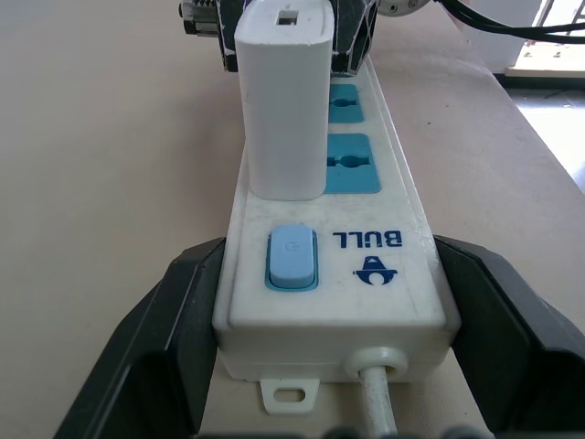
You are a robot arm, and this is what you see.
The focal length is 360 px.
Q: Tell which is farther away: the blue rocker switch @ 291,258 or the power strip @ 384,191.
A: power strip
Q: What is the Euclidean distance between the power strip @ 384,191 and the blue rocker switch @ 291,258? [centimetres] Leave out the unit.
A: 4.2
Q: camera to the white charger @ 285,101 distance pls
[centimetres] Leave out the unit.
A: 8.9
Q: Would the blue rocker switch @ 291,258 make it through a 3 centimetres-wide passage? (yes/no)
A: yes
